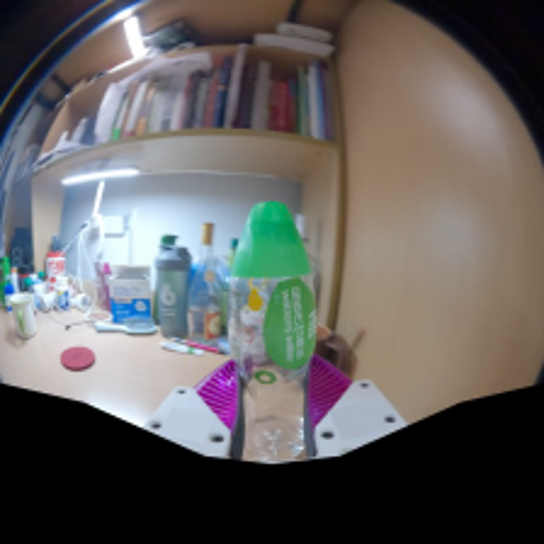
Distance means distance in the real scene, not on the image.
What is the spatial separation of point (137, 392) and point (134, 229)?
0.649 m

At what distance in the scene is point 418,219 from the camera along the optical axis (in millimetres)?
208

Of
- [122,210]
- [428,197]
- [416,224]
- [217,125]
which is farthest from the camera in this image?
[122,210]

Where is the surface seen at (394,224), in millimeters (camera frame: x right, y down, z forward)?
(171, -65, 257)

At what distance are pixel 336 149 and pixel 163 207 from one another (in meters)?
0.617

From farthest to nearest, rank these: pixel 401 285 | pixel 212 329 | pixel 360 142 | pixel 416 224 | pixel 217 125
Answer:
pixel 212 329, pixel 217 125, pixel 360 142, pixel 401 285, pixel 416 224

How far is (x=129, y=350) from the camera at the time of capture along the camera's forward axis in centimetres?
34.4

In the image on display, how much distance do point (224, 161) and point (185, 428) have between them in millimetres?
567

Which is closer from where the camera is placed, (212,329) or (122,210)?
(212,329)

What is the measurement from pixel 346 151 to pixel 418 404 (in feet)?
1.544

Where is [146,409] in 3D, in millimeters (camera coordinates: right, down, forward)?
(-171, 189, 202)

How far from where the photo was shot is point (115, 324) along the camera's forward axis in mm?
428

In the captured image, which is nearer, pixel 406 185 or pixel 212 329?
pixel 406 185

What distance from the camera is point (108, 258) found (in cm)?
66.5

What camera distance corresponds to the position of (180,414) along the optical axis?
0.071 m

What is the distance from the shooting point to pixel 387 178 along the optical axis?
0.870ft

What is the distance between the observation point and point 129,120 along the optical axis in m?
0.320

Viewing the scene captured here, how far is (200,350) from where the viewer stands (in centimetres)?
41.0

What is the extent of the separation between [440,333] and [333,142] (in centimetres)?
41.0

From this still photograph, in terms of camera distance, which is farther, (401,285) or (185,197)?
(185,197)

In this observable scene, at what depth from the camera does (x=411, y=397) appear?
0.590ft

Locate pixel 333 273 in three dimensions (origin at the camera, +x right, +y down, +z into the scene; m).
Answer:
(0.125, 0.005, 0.417)

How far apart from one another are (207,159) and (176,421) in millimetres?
551
